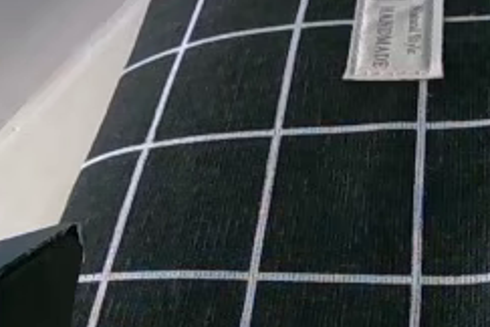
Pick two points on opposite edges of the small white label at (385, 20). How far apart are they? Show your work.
Real size ≈ 2.5 cm
Edge pixels: (354, 20), (441, 22)
Size in the image = sqrt((441 - 354)^2 + (22 - 20)^2) = 87 px
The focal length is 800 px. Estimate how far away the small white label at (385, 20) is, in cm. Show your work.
Depth = focal length * real size / size in the image = 800 * 2.5 / 87 = 23.0 cm
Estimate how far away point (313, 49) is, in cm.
23.1
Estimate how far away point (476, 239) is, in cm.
17.4
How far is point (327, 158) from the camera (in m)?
0.200
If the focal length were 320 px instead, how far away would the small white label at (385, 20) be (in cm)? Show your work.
Depth = focal length * real size / size in the image = 320 * 2.5 / 87 = 9.2 cm
